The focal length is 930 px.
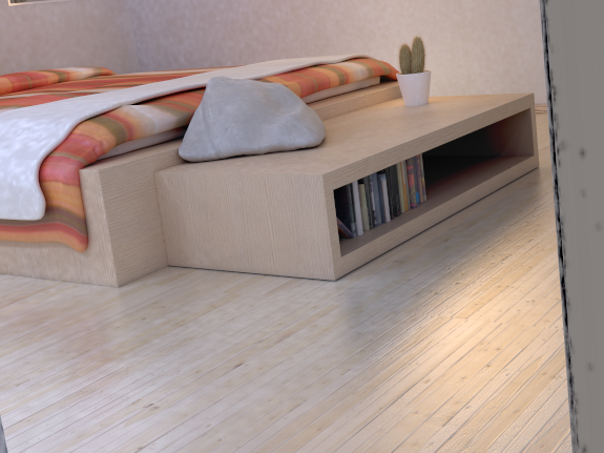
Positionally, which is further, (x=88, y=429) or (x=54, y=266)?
(x=54, y=266)

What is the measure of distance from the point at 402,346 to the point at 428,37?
3.67 meters

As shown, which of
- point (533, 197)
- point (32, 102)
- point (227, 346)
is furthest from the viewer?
point (32, 102)

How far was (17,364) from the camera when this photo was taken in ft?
7.54

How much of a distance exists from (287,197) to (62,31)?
4.23 m

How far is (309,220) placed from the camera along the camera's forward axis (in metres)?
2.60

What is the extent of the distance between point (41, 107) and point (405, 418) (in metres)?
1.98

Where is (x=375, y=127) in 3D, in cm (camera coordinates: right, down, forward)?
(26, -35, 327)

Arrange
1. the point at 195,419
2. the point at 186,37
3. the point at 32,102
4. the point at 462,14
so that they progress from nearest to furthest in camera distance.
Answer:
1. the point at 195,419
2. the point at 32,102
3. the point at 462,14
4. the point at 186,37

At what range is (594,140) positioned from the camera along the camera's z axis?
49 cm

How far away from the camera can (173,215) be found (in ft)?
9.57

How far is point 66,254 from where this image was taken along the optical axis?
2.93 m

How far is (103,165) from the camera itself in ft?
9.26

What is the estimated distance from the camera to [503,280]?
243 centimetres

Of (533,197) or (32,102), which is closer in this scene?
(533,197)

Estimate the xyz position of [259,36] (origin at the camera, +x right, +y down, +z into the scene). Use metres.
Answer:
(-0.28, -1.27, 6.18)

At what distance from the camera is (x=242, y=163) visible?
9.43 ft

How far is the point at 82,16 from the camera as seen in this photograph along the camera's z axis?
648 centimetres

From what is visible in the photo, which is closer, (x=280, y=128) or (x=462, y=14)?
(x=280, y=128)

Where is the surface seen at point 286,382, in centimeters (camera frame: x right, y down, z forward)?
(-3, 32, 198)

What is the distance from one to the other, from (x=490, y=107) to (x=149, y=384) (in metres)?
1.87

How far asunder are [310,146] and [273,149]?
12 centimetres

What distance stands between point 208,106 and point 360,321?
115 cm
